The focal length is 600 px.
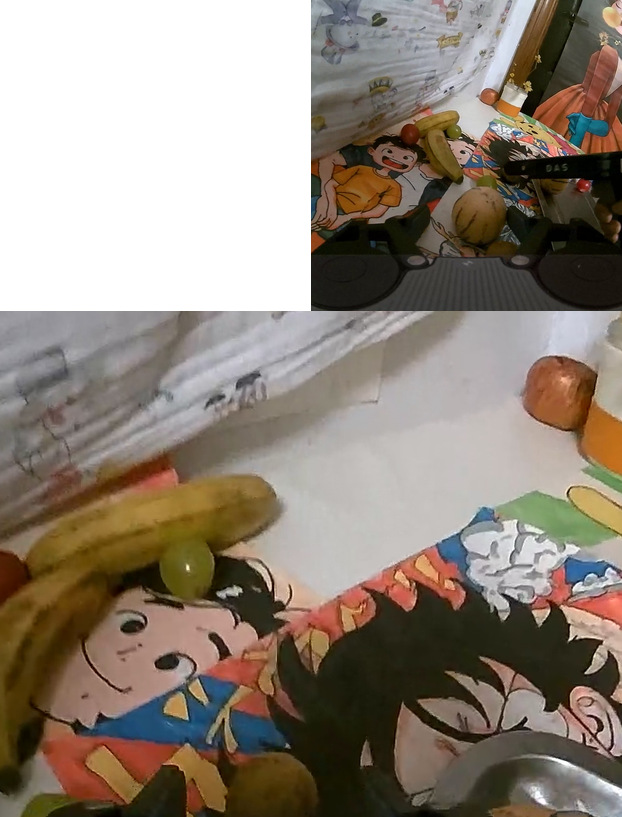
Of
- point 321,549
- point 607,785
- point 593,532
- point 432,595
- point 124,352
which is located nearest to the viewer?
point 607,785

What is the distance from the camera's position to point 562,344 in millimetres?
496

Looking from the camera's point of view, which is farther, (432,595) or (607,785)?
(432,595)

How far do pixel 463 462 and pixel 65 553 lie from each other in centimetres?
26.4

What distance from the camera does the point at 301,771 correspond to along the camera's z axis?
0.543ft

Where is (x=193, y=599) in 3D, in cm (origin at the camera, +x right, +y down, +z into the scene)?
(-5.1, 1.5, 25.9)

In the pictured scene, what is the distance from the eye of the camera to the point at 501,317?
44.5 cm

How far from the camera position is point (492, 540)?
313 millimetres

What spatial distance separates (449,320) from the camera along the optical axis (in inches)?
16.29

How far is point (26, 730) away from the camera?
7.67 inches

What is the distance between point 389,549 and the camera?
0.30 metres

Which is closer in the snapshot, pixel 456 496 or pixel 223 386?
pixel 223 386

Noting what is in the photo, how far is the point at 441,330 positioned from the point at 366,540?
0.669 ft

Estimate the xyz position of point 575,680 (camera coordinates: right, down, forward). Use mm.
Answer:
(113, 47, 235)

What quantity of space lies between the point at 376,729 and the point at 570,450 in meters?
0.32

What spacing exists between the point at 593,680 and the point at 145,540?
0.20m

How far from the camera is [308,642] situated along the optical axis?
0.798ft

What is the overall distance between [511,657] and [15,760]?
19.8 cm

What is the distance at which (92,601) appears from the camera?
23.5 centimetres

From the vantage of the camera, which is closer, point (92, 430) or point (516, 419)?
point (92, 430)

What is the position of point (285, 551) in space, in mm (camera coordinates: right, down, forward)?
(-13, -6, 295)

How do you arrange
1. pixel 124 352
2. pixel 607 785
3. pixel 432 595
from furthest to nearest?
pixel 432 595 > pixel 124 352 > pixel 607 785
